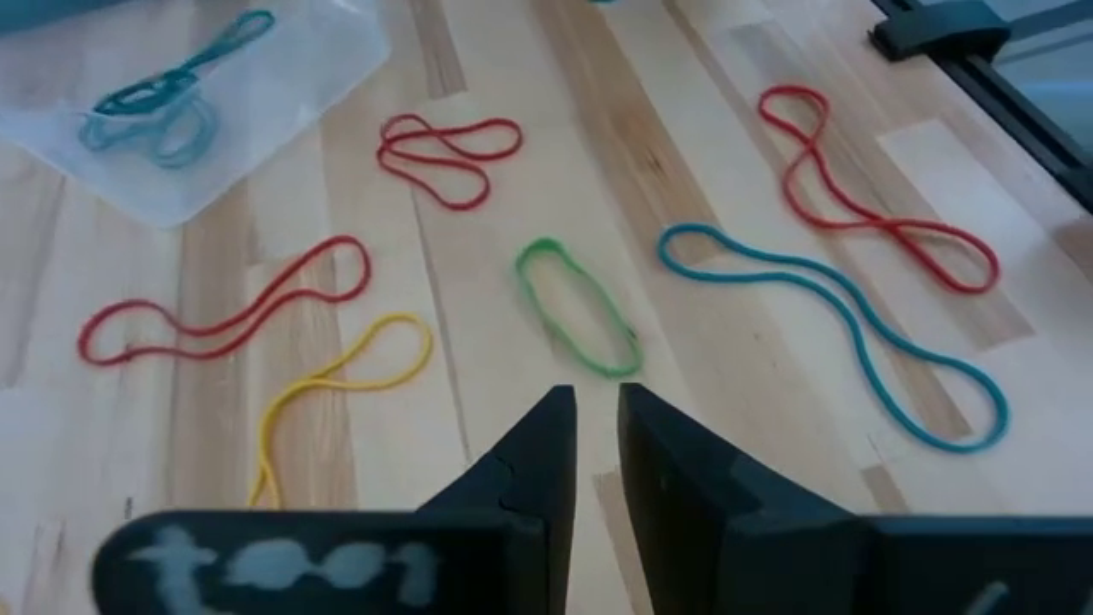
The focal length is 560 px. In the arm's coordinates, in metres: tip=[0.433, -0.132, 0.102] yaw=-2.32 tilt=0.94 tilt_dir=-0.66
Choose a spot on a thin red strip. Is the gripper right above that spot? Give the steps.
Thin red strip: at (894, 224)
Going straight down, the gripper lands at: (616, 527)
Offset right in the image ≈ 0.128 m
Offset up in the image ≈ 0.118 m
Image right, in the arm's axes = (cos(yaw), sin(yaw)) = (cos(-2.32), sin(-2.32)) = (-0.681, -0.732)
Image up, in the arm's axes = (-sin(yaw), cos(yaw)) = (0.732, -0.681)
Move = offset right × image right + offset up × image up = 0.128 × (-0.681, -0.732) + 0.118 × (0.732, -0.681) = (-0.001, -0.174) m
New position = tip + move = (0.433, -0.132) + (-0.001, -0.174) = (0.432, -0.306) m
Length of the move = √((-0.001)² + (-0.174)²) = 0.174 m
Lined up (within 0.02 m)? 0.174 ≥ 0.02, so no
